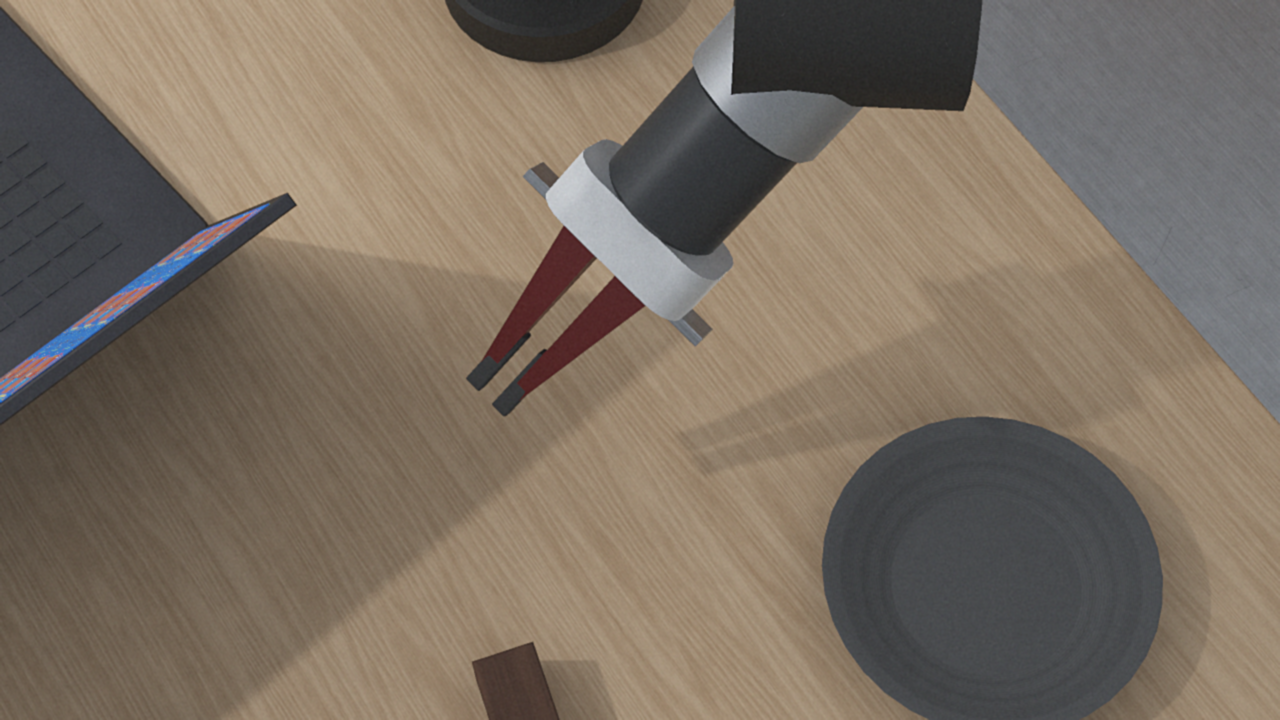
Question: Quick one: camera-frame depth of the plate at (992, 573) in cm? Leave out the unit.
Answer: 113.7

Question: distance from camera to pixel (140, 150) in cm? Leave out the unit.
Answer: 126.5

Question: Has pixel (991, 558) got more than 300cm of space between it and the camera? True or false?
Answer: false

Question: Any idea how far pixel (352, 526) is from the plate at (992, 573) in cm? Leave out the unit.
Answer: 35.5

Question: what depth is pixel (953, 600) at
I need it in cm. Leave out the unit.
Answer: 113.0

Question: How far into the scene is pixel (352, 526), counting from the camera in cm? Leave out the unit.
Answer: 115.5

